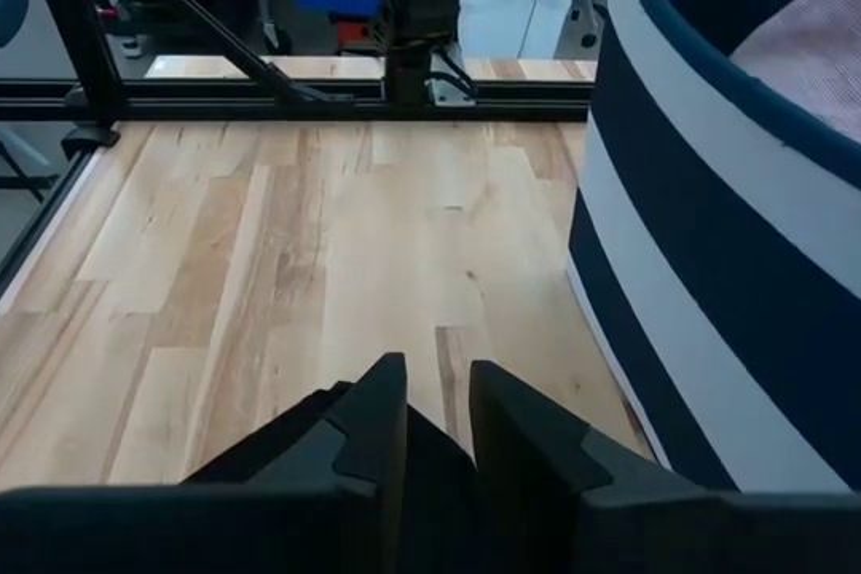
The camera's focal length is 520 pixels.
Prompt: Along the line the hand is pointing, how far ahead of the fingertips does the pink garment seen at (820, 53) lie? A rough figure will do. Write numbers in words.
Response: One hundred fifty-six millimetres.

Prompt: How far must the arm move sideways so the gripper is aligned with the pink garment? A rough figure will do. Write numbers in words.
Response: One hundred eighty millimetres right.

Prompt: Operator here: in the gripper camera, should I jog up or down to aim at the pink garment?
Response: Up.

